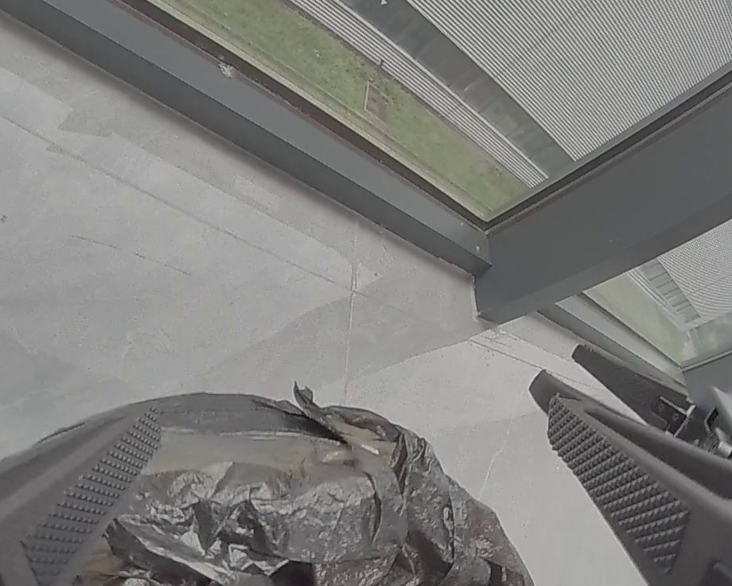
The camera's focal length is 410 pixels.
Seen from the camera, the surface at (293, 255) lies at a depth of 483 mm.
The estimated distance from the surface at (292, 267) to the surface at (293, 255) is 16 mm.
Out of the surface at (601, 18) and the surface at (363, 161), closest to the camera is the surface at (601, 18).
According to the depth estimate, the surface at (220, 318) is 396 mm from the camera.
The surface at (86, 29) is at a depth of 328 mm.
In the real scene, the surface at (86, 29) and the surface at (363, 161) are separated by 393 mm, point to point.
